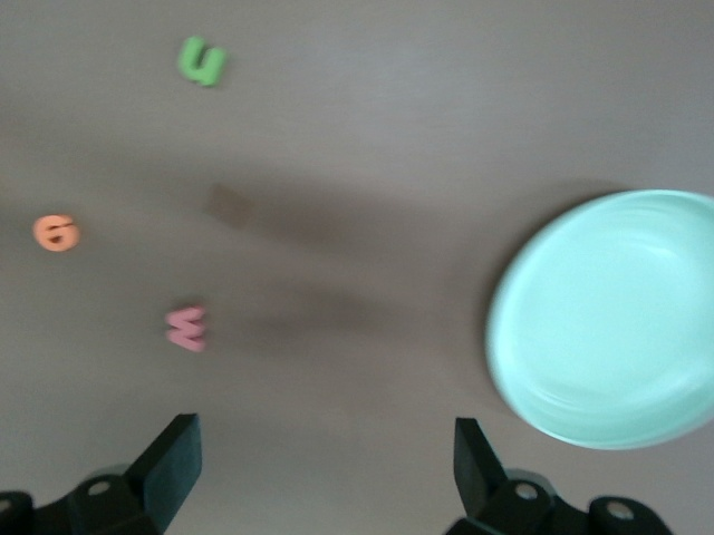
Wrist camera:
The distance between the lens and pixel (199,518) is 379 mm.
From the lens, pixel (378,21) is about 271 mm away.
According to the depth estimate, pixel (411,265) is 314 mm from the camera.
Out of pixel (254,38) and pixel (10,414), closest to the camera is pixel (254,38).
